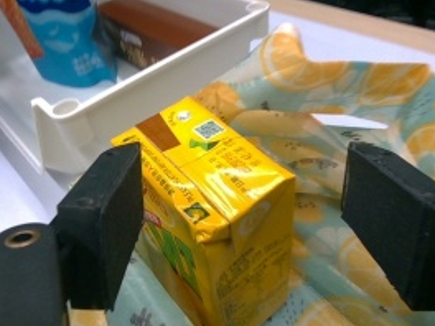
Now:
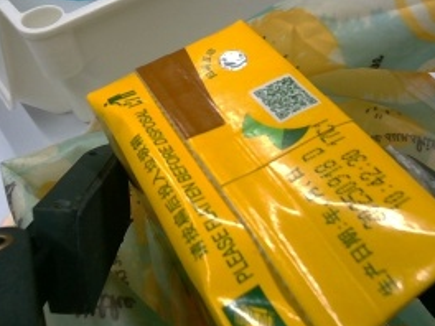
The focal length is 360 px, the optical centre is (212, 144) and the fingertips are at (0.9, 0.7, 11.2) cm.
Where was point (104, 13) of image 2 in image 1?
[107, 100]
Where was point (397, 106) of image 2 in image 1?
[301, 139]
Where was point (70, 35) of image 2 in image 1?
[84, 116]
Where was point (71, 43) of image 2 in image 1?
[85, 122]
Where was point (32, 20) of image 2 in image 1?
[59, 110]
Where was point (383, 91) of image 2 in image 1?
[288, 130]
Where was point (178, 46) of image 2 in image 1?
[156, 112]
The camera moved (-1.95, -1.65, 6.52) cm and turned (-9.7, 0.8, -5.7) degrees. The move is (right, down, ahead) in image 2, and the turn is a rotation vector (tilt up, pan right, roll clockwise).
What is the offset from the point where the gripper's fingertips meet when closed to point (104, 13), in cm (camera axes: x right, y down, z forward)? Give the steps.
In image 1: (107, 100)
Lens distortion: small
With the camera's turn undone = (107, 100) rotated by (9.7, -0.8, 5.7) degrees = (106, 25)
Shift in y = 25 - 13 = 12 px
Pixels from centre = 25 - 144 = -119 px
Depth = (focal length * move down - pixels from centre * move ahead) / shift = (360 * (-1.65) - (-119) * 6.52) / 12 = (-594 - (-775.88)) / 12 = 181.88 / 12 = 15.2 cm
Right of the camera = (x - centre x) * depth / focal length = (104 - 212) * 15.2 / 360 = -4.6 cm
Down from the camera = (y - centre y) * depth / focal length = (13 - 144) * 15.2 / 360 = -5.5 cm
Offset = (right, down, depth) - fingertips = (-4.6, -5.5, 15.2) - (0.9, 0.7, 11.2) = (-5.5, -6.2, 4.0) cm
If I closed now, would that point be between the fingertips? no
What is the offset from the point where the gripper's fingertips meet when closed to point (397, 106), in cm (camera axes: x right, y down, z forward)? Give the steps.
In image 1: (301, 139)
Lens distortion: small
With the camera's turn undone = (301, 139) rotated by (9.7, -0.8, 5.7) degrees = (300, 86)
Shift in x = 300 - 397 = -97 px
Pixels from centre = 300 - 212 = 88 px
Depth = (focal length * move right - pixels from centre * move ahead) / shift = (360 * (-1.95) - 88 * 6.52) / (-97) = (-702 - 573.76) / (-97) = -1275.76 / (-97) = 13.2 cm
Right of the camera = (x - centre x) * depth / focal length = (397 - 212) * 13.2 / 360 = 6.8 cm
Down from the camera = (y - centre y) * depth / focal length = (106 - 144) * 13.2 / 360 = -1.4 cm
Offset = (right, down, depth) - fingertips = (6.8, -1.4, 13.2) - (0.9, 0.7, 11.2) = (5.9, -2.1, 2.0) cm
If I closed now, would that point be between the fingertips? no
